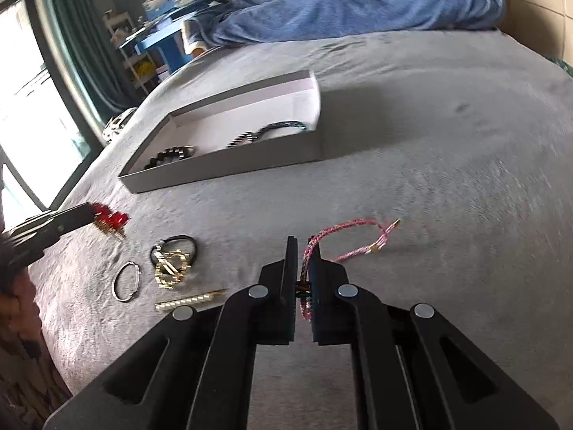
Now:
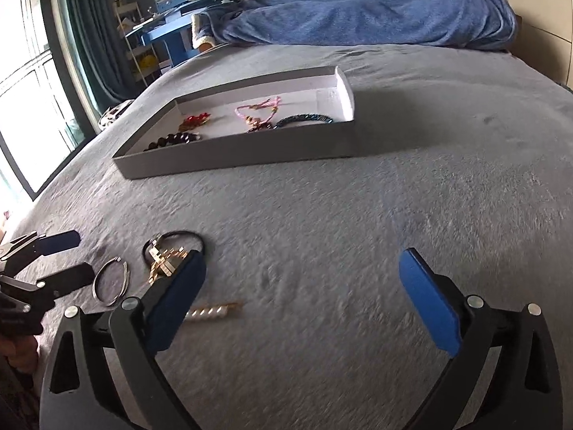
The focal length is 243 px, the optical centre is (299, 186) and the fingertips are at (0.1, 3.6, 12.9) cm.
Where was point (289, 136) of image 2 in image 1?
[264, 147]
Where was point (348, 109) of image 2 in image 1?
[315, 117]
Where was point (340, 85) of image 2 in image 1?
[315, 88]
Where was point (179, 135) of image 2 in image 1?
[174, 149]
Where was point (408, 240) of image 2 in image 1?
[356, 235]
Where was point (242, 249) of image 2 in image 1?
[225, 247]
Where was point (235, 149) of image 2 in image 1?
[220, 162]
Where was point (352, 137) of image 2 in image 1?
[319, 142]
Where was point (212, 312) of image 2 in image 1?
[202, 298]
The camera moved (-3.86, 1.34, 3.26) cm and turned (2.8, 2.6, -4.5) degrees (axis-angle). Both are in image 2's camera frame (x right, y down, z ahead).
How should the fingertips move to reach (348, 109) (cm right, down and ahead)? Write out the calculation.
Same point in image 1: (315, 117)
Lens distortion: small
Corrected for the turn = (315, 117) rotated by (-2.8, -2.6, 4.5) degrees = (309, 131)
Parallax in x = 309 − 348 = -39 px
Pixels from centre = 309 − 299 = 10 px
Depth = (focal length × move right − pixels from centre × move ahead) ÷ parallax = (243 × (-3.86) − 10 × 3.26) ÷ (-39) = (-937.98 − 32.6) ÷ (-39) = -970.58 ÷ (-39) = 24.9 cm
Right of the camera ≈ 5.2 cm
Down from the camera ≈ -8.3 cm
Offset = (right, down, depth) − fingertips = (5.2, -8.3, 24.9) − (0.1, 3.6, 12.9) = (5.1, -11.9, 12.0) cm
Would closing now pinch that exact spot? no
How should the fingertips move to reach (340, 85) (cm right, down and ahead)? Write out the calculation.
Same point in image 1: (315, 88)
Lens distortion: too large to triangulate
Estimated depth ≈ 31.1 cm
Right of the camera ≈ 5.6 cm
Down from the camera ≈ -13.9 cm
Offset = (right, down, depth) − fingertips = (5.6, -13.9, 31.1) − (0.1, 3.6, 12.9) = (5.5, -17.5, 18.2) cm
Would closing now pinch that exact spot? no
